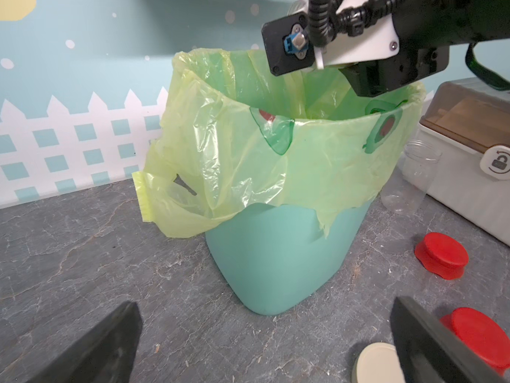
What's the approach-axis offset to the green bag at (250, 152) from the fingertips? [inches]
=> 3.6
Up or down, and how much, to bring the fingers in line with the green bag at (250, 152) in the wrist camera picture? [inches]
=> up 1.1
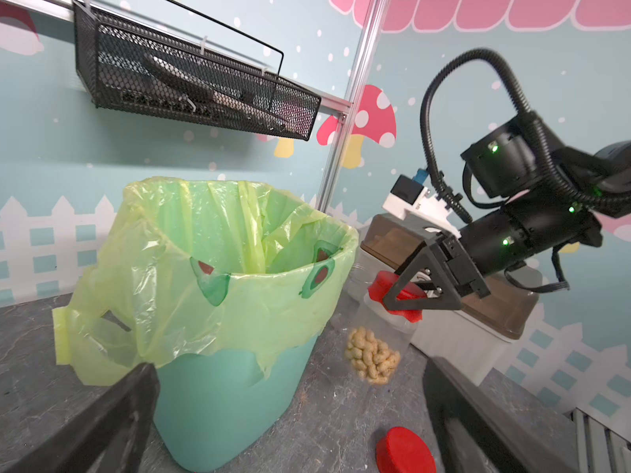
What's the approach-axis offset to the red lid from the fingertips? [inches]
=> 4.7
Up or down, and how much, to bring the fingers in line with the red lid in the wrist camera picture? [inches]
=> down 12.0
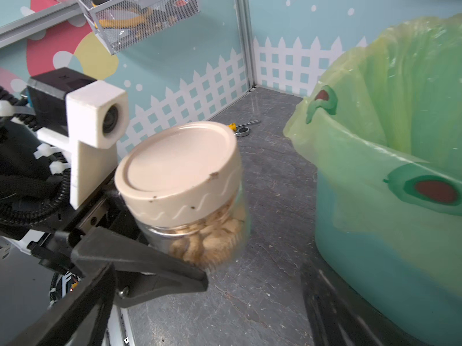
What's the approach-axis offset to the beige lid at (176, 162) from the fingertips? [inches]
=> 1.8
Up or down, and how much, to bring the fingers in line with the beige lid at (176, 162) in the wrist camera picture? [inches]
=> up 1.4
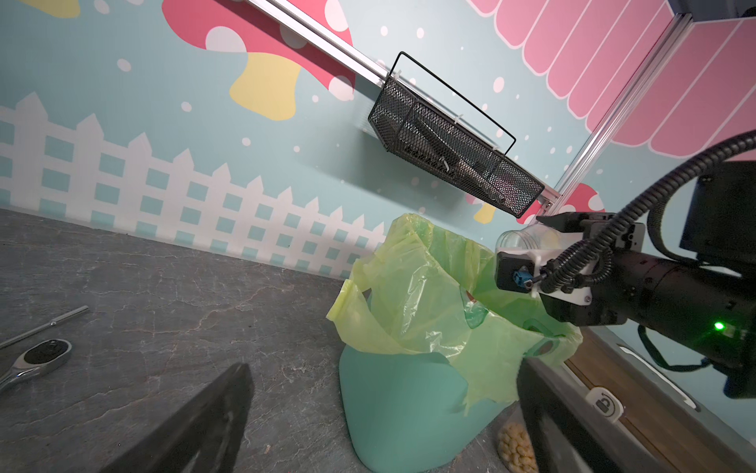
What's the approach-axis offset to the bin at (392, 414) from the fingertips? [inches]
=> 4.5
Up or down, and how much, to bring the fingers in line with the bin at (392, 414) in the wrist camera picture? [inches]
=> down 8.6
